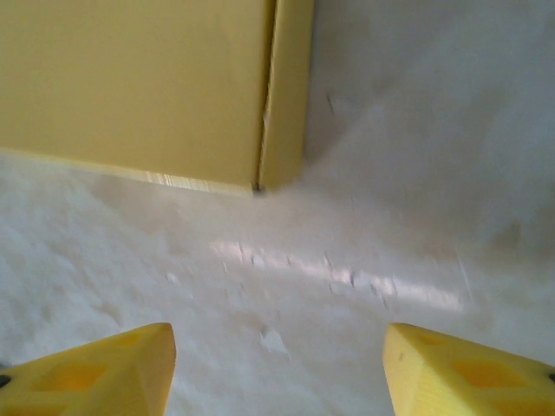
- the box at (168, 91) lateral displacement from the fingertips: Left 3.8 cm.
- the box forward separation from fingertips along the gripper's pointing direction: 5.4 cm.
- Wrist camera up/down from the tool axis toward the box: Up.
